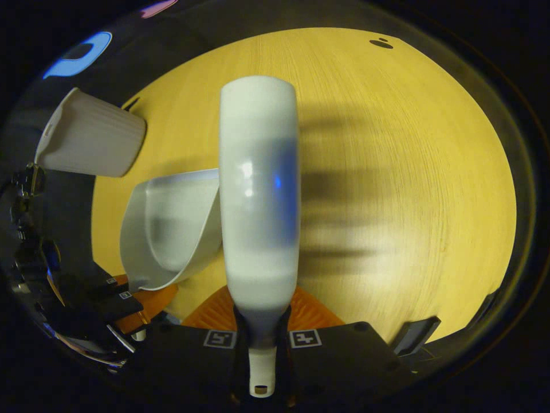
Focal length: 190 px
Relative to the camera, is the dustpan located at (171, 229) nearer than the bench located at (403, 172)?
No
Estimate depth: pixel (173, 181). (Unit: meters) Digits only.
0.246
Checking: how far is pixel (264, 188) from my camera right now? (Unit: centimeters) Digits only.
7.6
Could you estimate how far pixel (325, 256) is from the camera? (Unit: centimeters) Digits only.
18.2
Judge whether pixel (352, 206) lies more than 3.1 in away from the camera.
Yes
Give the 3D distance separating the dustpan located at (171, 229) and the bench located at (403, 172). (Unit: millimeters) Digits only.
316
